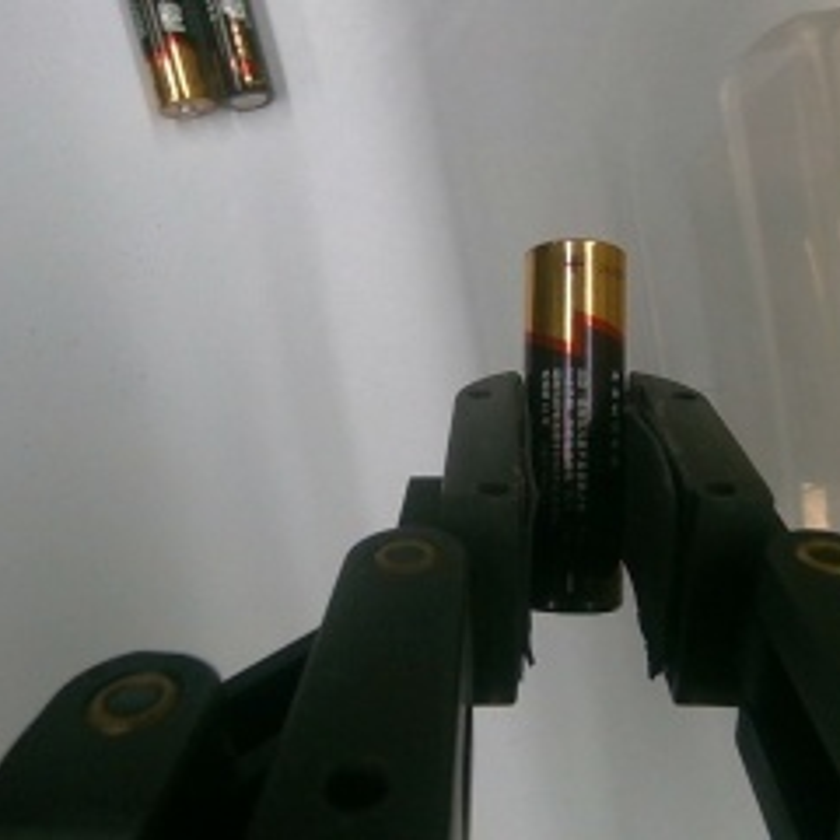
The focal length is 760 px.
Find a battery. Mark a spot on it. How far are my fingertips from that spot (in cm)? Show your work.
Where the fingertips would meet: at (573, 464), depth ≈ 11.2 cm
Battery: at (575, 421), depth ≈ 9.2 cm
Ahead = object depth − fingertip depth = 9.2 − 11.2 = -2.0 cm
Right of the fingertips ≈ -0.1 cm
Down from the fingertips ≈ -0.6 cm
Total distance = √(ahead² + right² + down²) = √((-2.0)² + (-0.1)² + (-0.6)²) = 2.1 cm
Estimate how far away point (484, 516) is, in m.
0.076
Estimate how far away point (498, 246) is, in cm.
21.5
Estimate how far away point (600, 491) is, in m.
0.094
